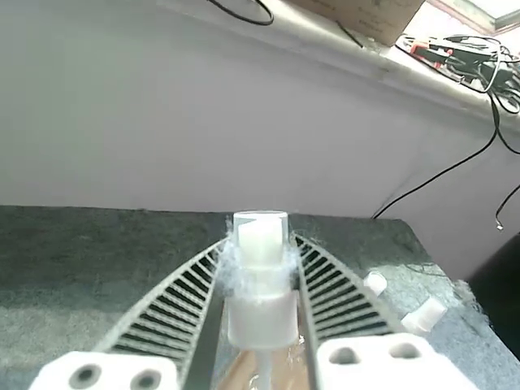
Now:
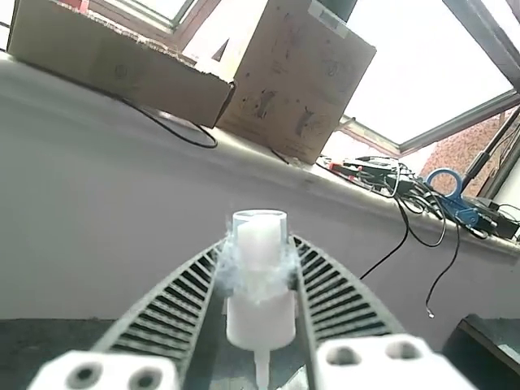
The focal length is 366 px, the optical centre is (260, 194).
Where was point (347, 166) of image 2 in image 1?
[434, 50]
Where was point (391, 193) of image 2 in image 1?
[485, 87]
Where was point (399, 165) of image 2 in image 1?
[500, 49]
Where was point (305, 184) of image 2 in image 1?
[379, 73]
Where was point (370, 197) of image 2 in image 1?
[459, 91]
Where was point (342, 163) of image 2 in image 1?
[428, 45]
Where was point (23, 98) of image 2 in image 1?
out of view
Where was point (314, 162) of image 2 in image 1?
[393, 44]
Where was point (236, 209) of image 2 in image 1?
[291, 102]
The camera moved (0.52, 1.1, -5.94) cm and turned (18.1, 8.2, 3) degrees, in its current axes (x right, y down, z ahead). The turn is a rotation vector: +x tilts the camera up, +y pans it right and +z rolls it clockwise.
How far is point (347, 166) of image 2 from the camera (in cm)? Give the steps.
In image 1: (434, 50)
Lens distortion: small
With the camera's turn undone = (434, 50) rotated by (-18.1, -8.2, -3) degrees = (360, 170)
Shift in x = 360 - 347 = 13 px
Pixels from centre = 360 - 260 = 100 px
Depth = (focal length * move right - pixels from centre * move ahead) / shift = (366 * 0.52 - 100 * (-5.94)) / 13 = (190.32 - (-594)) / 13 = 784.32 / 13 = 60.3 cm
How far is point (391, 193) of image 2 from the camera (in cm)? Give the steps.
In image 1: (485, 87)
Lens distortion: small
With the camera's turn undone = (485, 87) rotated by (-18.1, -8.2, -3) degrees = (408, 200)
Shift in x = 408 - 391 = 17 px
Pixels from centre = 408 - 260 = 148 px
Depth = (focal length * move right - pixels from centre * move ahead) / shift = (366 * 0.52 - 148 * (-5.94)) / 17 = (190.32 - (-879.12)) / 17 = 1069.44 / 17 = 62.9 cm
